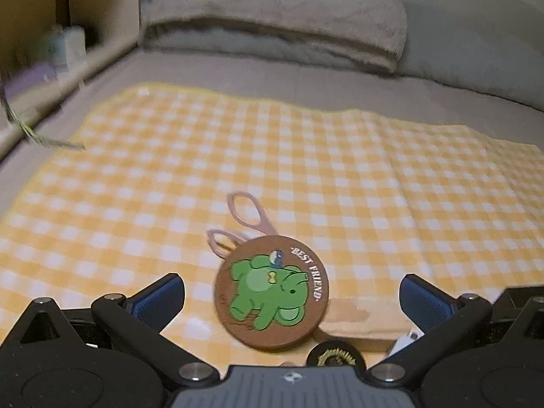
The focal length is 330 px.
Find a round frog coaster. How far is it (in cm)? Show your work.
Location: (271, 292)
Opposite edges: (214, 307), (327, 278)
Span in the image = √((327 - 214)² + (307 - 278)²) = 117 px
Physical span ≈ 9.6 cm
Depth = focal length × physical span / span in the image = 330 × 9.6 / 117 = 27.1 cm
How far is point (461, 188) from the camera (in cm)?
46.1
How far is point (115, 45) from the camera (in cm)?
71.1
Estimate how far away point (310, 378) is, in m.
0.060
